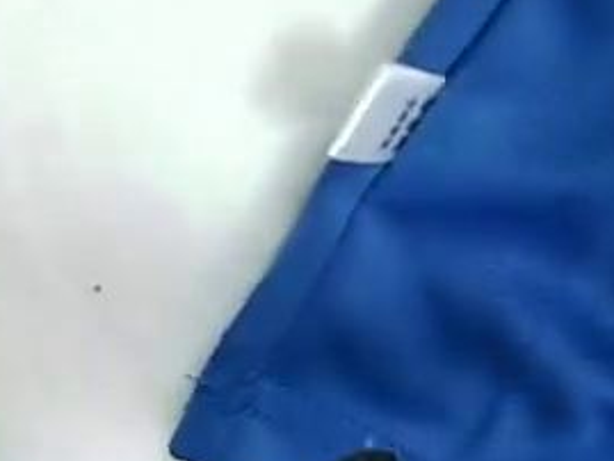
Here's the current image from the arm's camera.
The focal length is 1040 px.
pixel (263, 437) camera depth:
0.166 m
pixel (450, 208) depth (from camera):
0.151 m
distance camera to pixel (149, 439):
0.168 m
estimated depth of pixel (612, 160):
0.147 m
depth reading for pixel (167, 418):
0.167 m
